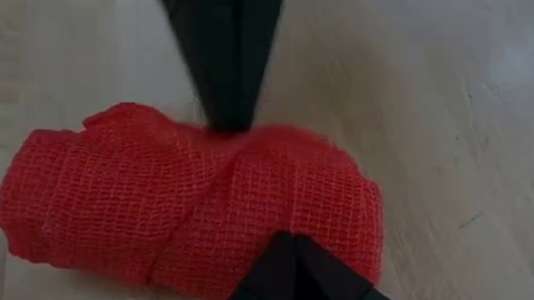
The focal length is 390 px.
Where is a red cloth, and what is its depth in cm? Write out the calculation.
Position in the image: (147, 200)
Edges: (5, 177), (380, 232)
Apparent size = sqrt((380 - 5)^2 + (232 - 177)^2) = 379 px
Actual size ≈ 10.6 cm
Depth = focal length * actual size / apparent size = 390 * 10.6 / 379 = 10.9 cm
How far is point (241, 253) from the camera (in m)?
0.110
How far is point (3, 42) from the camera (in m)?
0.176
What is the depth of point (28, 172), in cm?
10.9
